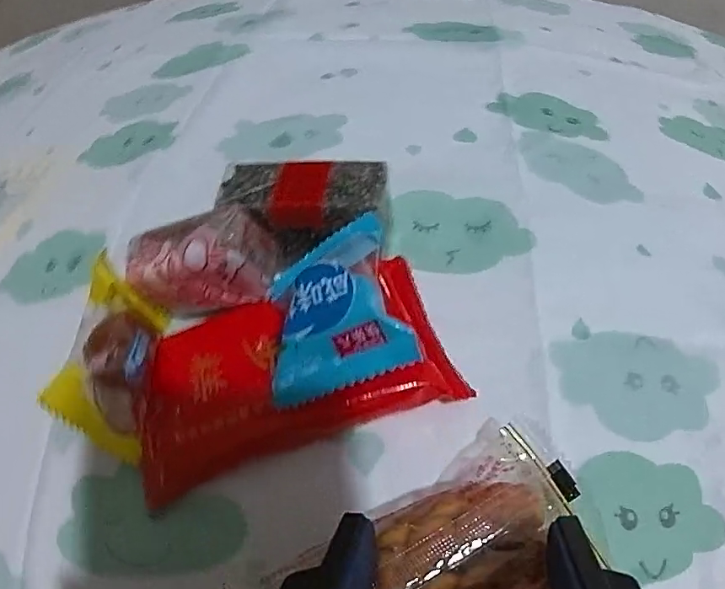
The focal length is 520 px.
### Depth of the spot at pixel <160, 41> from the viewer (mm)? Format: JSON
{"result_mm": 373}

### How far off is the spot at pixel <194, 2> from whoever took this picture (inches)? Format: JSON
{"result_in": 17.0}

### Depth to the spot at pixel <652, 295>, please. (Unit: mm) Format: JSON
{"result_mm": 187}

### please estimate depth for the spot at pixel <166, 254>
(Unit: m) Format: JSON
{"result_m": 0.163}

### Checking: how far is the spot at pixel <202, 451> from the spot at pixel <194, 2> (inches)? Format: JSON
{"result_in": 17.9}

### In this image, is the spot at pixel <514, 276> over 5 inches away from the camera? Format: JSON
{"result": true}

